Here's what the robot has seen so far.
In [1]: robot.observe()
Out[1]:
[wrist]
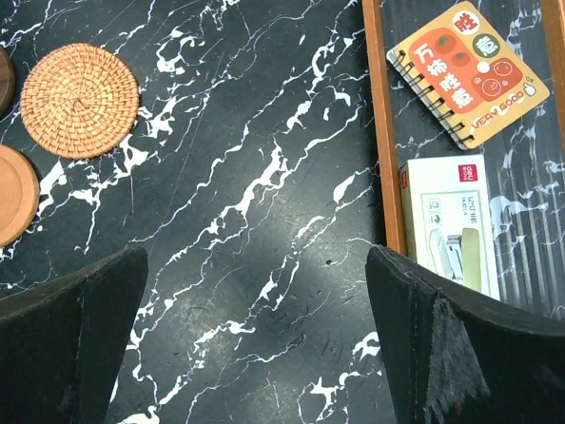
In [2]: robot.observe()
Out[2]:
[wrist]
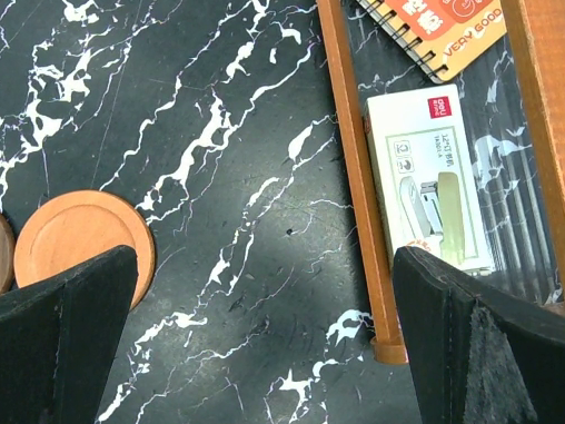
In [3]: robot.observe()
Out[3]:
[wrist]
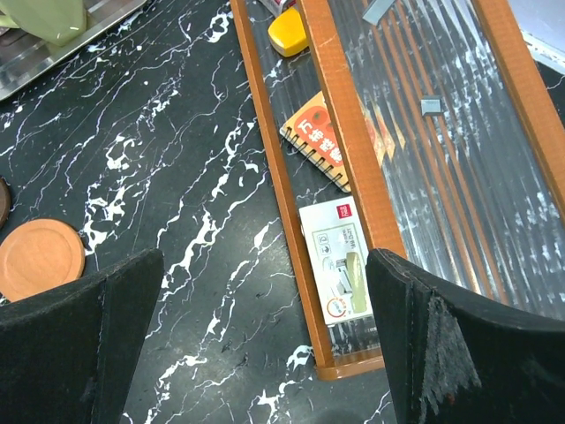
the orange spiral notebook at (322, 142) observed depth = 37 cm
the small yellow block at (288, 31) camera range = 39 cm
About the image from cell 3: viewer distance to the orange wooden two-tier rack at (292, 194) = 36 cm
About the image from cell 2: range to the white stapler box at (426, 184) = 25 cm
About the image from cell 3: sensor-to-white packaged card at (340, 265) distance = 32 cm
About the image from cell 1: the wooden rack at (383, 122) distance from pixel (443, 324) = 22 cm
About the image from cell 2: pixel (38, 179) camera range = 29 cm
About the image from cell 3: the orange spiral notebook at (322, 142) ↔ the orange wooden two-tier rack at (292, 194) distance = 7 cm
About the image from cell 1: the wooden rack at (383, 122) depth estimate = 28 cm
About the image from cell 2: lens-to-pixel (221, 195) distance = 29 cm
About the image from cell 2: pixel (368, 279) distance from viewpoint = 26 cm
